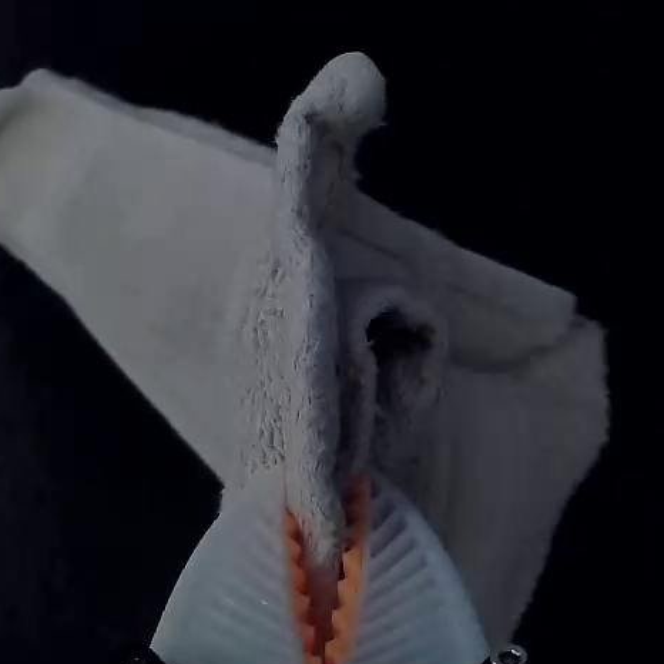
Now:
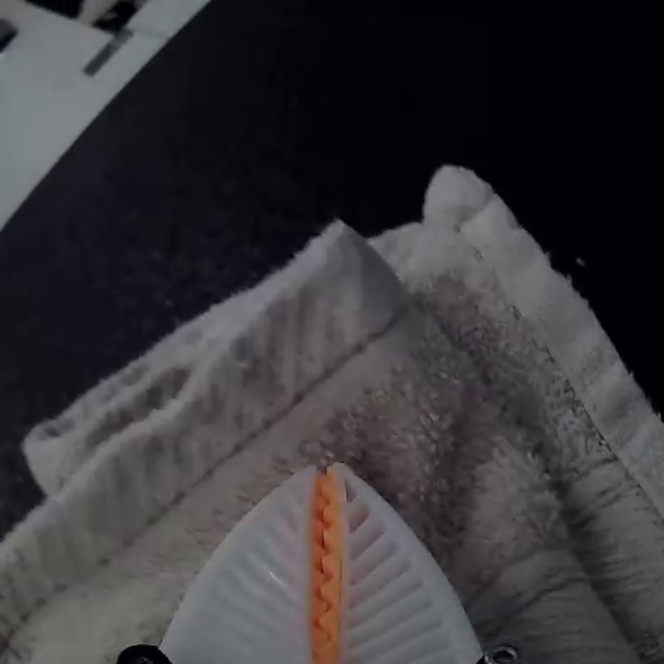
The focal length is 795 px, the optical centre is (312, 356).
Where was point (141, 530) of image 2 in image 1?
out of view
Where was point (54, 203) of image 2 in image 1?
out of view
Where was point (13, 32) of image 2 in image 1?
out of view
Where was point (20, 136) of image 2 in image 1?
out of view
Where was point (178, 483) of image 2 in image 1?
out of view
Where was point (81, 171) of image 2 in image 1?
out of view
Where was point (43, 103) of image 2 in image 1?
out of view
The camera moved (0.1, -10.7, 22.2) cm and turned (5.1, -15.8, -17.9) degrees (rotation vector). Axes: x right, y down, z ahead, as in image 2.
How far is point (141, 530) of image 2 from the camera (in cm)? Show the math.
Match in image 1: out of view, so can't triangulate
Depth by eye ≈ 13.0 cm
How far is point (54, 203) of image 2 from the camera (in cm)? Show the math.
Match in image 1: out of view, so can't triangulate
Depth by eye ≈ 37.1 cm
